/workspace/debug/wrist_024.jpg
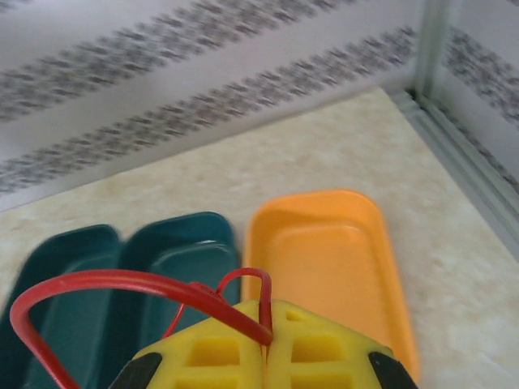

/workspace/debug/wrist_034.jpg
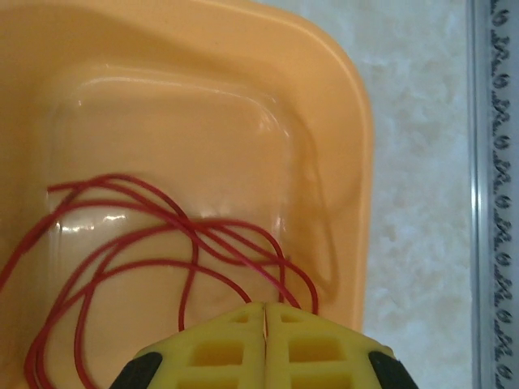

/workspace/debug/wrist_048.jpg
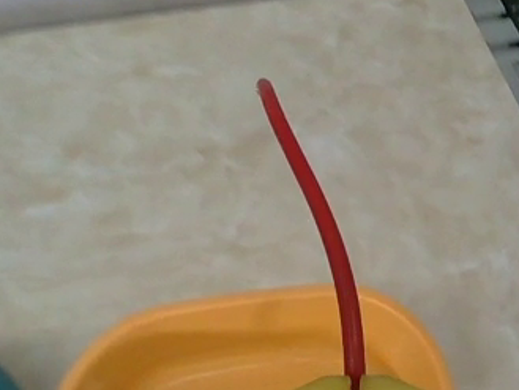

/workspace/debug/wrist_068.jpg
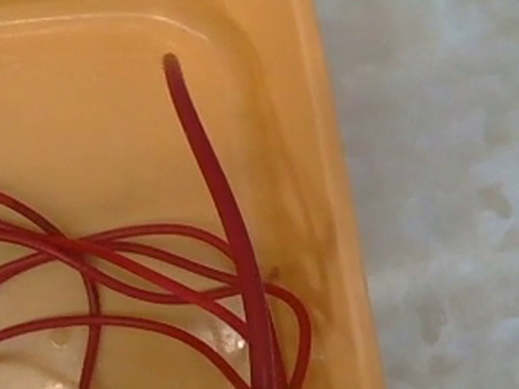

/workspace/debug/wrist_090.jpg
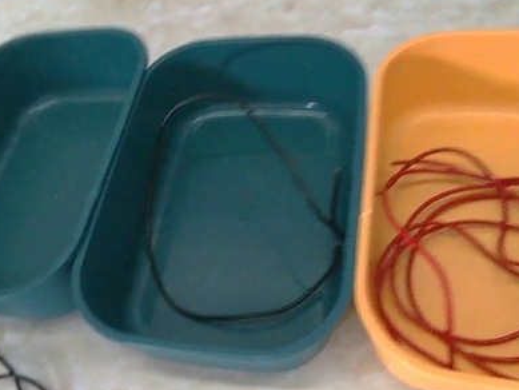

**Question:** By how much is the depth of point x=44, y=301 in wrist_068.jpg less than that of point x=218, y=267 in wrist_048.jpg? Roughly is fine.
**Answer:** 13 centimetres

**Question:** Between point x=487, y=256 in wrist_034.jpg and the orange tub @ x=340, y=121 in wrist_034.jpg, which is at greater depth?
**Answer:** Point x=487, y=256 in wrist_034.jpg

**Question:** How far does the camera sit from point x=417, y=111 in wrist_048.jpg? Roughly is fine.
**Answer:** ~40 centimetres

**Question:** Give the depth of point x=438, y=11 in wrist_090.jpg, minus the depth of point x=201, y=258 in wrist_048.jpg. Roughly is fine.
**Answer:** 14 centimetres

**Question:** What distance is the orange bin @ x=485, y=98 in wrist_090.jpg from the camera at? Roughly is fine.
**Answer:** ~40 centimetres

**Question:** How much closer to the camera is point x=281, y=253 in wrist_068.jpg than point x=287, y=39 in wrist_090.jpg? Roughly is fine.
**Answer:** 18 centimetres

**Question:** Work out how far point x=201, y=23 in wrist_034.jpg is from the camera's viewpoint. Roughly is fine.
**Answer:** ~13 centimetres

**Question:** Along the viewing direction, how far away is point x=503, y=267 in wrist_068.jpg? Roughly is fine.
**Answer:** ~24 centimetres

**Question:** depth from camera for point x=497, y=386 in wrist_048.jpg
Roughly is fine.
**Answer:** ~32 centimetres

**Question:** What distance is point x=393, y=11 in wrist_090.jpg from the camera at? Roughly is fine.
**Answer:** ~50 centimetres

